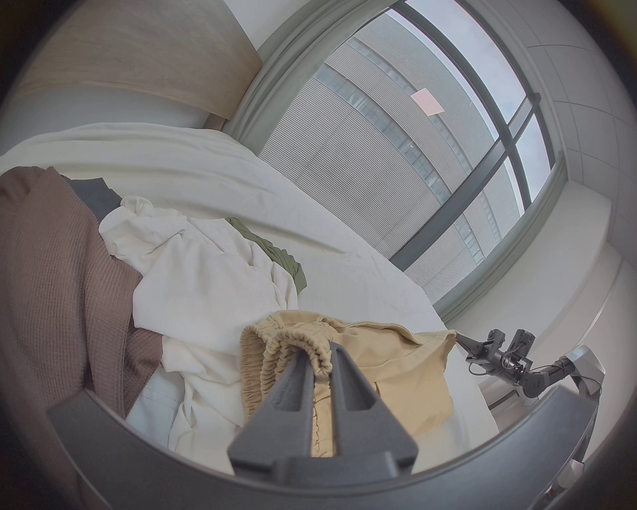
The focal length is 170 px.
- Find the depth of pixel [410, 157]. In millimetres, please. Roughly is fine. Write numbers in words.
- one thousand twenty-two millimetres
- In terms of distance from the camera, does pixel [411, 260] exceed pixel [204, 256]?
- yes
- Tell me the distance between the camera and pixel [437, 225]. In millimetres, please. Roughly is fine. Write numbers in words.
- one thousand one hundred eighty-two millimetres
- what depth is pixel [221, 356] at
In millimetres, please. Roughly is fine. Write numbers in words.
- one hundred four millimetres
